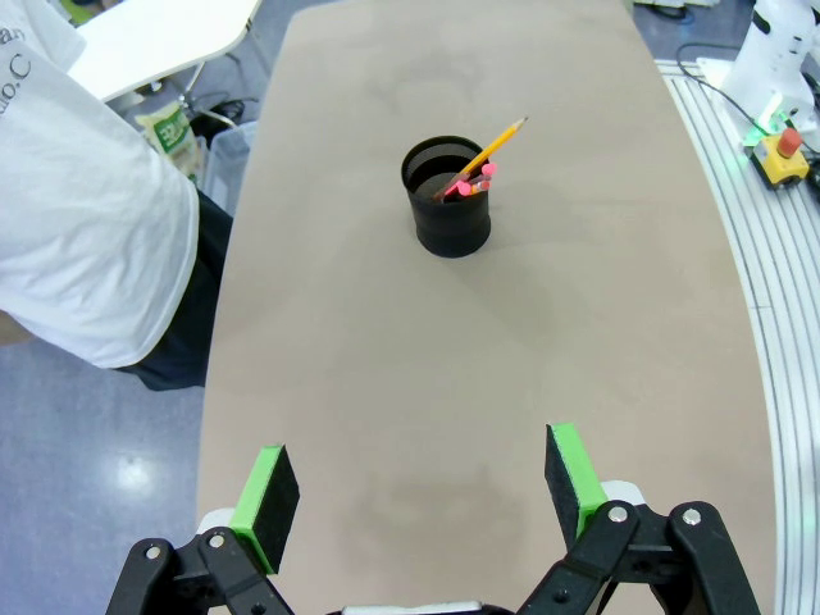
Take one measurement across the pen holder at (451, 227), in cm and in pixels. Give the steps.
Actual span ~ 12.5 cm
Opposite edges: (437, 138), (455, 257)
Span in pixels = sqrt((455 - 437)**2 + (257 - 138)**2) = 120 px
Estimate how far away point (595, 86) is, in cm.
55.5
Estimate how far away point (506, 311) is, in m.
0.462
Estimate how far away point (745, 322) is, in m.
0.412
